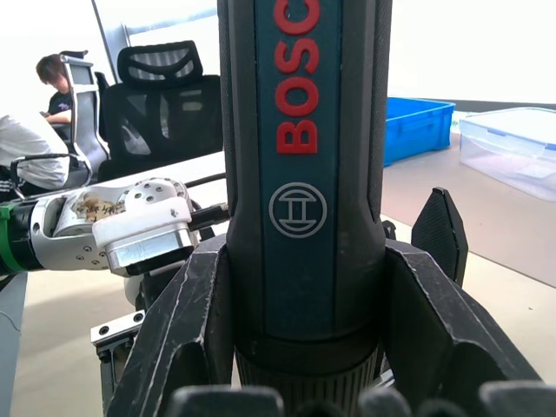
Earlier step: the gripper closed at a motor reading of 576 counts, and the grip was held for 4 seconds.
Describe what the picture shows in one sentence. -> A dark Bosch-branded tool stands upright between black gripper fingers, with another robot arm, plastic bins, office chairs and seated people in the background.
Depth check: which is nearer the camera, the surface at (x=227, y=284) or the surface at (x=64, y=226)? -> the surface at (x=227, y=284)
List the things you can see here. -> Bosch tool, gripper fingers, robot arm, blue bin, clear plastic box, office chairs, people
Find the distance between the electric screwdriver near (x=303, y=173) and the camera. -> 6.5 centimeters
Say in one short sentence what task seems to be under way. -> A gripper seems to be holding or grasping a dark Bosch tool.
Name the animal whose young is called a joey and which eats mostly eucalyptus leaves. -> The koala
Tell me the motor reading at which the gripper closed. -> 576 counts
